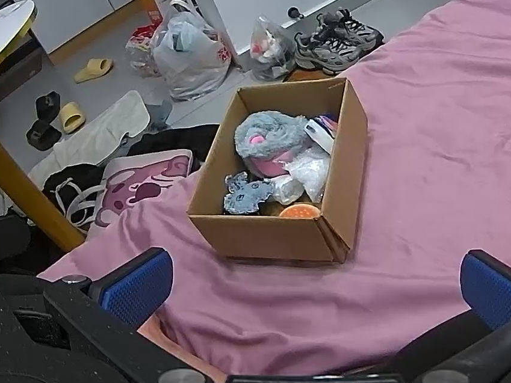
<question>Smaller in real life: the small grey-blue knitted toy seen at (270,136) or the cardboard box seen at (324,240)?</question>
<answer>The small grey-blue knitted toy</answer>
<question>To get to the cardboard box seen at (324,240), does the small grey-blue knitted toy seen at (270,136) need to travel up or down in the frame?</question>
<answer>Down</answer>
